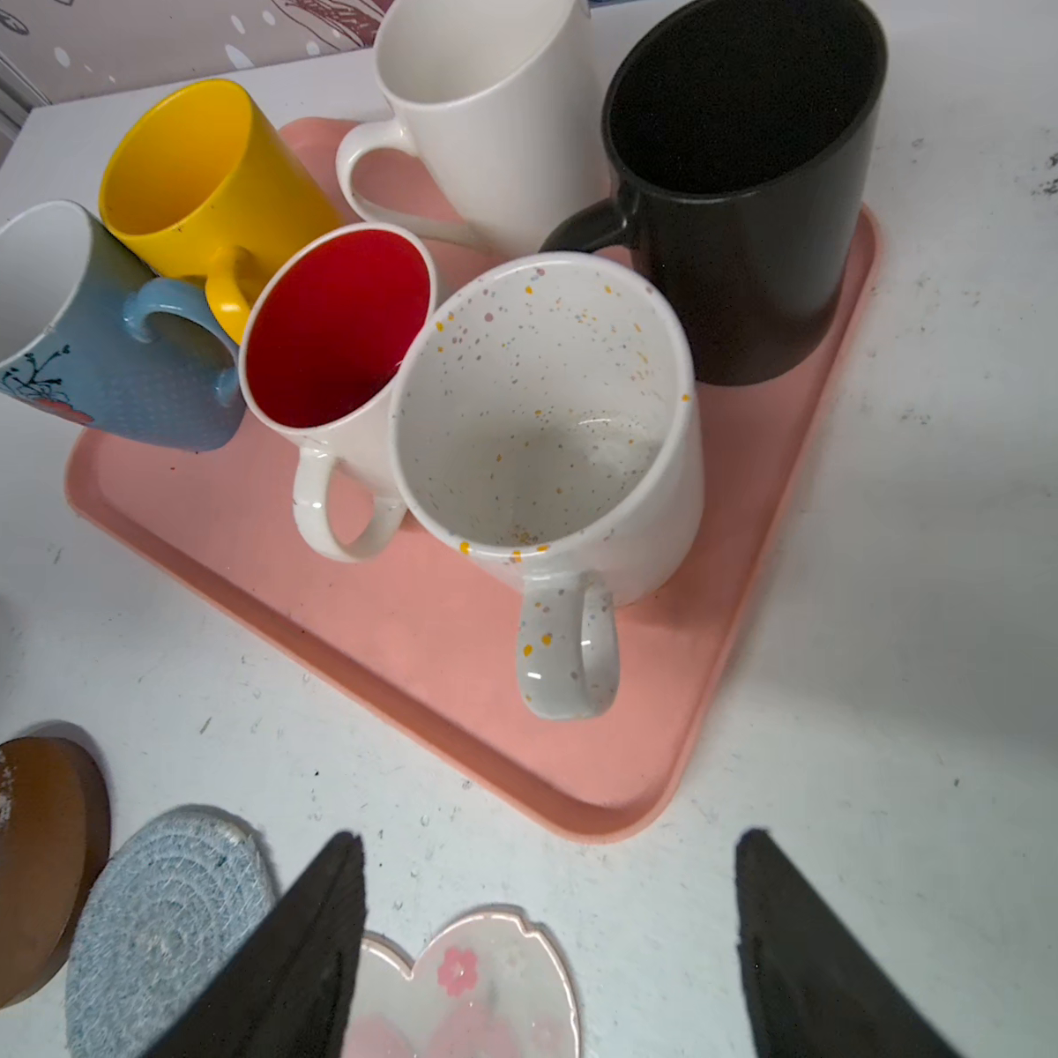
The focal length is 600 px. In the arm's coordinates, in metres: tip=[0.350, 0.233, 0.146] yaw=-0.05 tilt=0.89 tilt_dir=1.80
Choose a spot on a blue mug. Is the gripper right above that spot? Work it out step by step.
Blue mug: at (68, 328)
Going straight down, the gripper lands at: (660, 813)
Gap right in the picture ≈ -0.206 m
Gap up in the picture ≈ 0.167 m
Picture right, in the arm's axes = (cos(yaw), sin(yaw)) = (cos(-0.05), sin(-0.05)) = (0.999, -0.050)
Picture up, in the arm's axes = (-sin(yaw), cos(yaw)) = (0.050, 0.999)
Move = gap right × picture right + gap up × picture up = -0.206 × (0.999, -0.050) + 0.167 × (0.050, 0.999) = (-0.197, 0.177) m
Target = tip + move = (0.350, 0.233) + (-0.197, 0.177) = (0.153, 0.410) m
Length of the move = √((-0.197)² + 0.177²) = 0.265 m
Lined up (within 0.02 m)? 0.265 ≥ 0.02, so no
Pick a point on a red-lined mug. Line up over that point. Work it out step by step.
Red-lined mug: at (344, 310)
Going straight down, the gripper lands at: (660, 813)
Gap right in the picture ≈ -0.110 m
Gap up in the picture ≈ 0.183 m
Picture right, in the arm's axes = (cos(yaw), sin(yaw)) = (cos(-0.05), sin(-0.05)) = (0.999, -0.050)
Picture up, in the arm's axes = (-sin(yaw), cos(yaw)) = (0.050, 0.999)
Move = gap right × picture right + gap up × picture up = -0.110 × (0.999, -0.050) + 0.183 × (0.050, 0.999) = (-0.101, 0.188) m
Target = tip + move = (0.350, 0.233) + (-0.101, 0.188) = (0.249, 0.421) m
Length of the move = √((-0.101)² + 0.188²) = 0.213 m
Already lined up (within 0.02 m)? 0.213 ≥ 0.02, so no
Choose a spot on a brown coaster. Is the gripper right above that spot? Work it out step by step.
Brown coaster: at (20, 835)
Going straight down, the gripper lands at: (660, 813)
Gap right in the picture ≈ -0.301 m
Gap up in the picture ≈ -0.012 m
Picture right, in the arm's axes = (cos(yaw), sin(yaw)) = (cos(-0.05), sin(-0.05)) = (0.999, -0.050)
Picture up, in the arm's axes = (-sin(yaw), cos(yaw)) = (0.050, 0.999)
Move = gap right × picture right + gap up × picture up = -0.301 × (0.999, -0.050) + (-0.012) × (0.050, 0.999) = (-0.301, 0.003) m
Target = tip + move = (0.350, 0.233) + (-0.301, 0.003) = (0.049, 0.236) m
Length of the move = √((-0.301)² + 0.003²) = 0.301 m
Lined up (within 0.02 m)? 0.301 ≥ 0.02, so no
